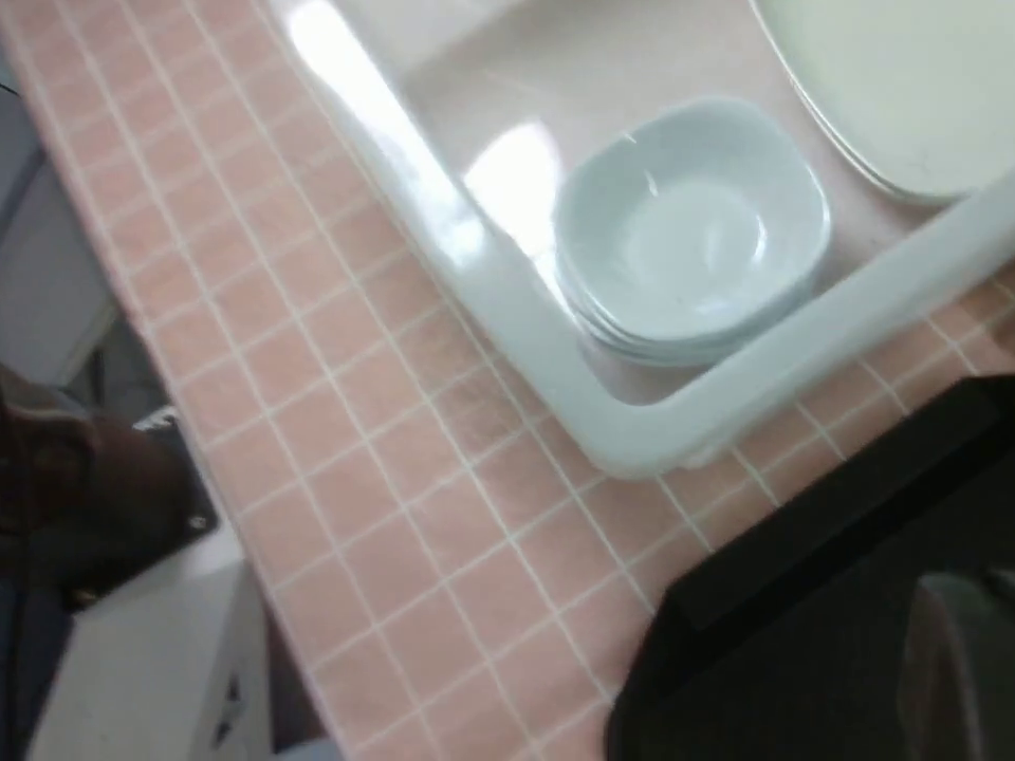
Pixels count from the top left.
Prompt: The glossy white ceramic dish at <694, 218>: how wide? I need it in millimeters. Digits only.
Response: 130

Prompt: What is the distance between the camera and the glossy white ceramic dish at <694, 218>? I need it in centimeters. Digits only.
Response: 47.7

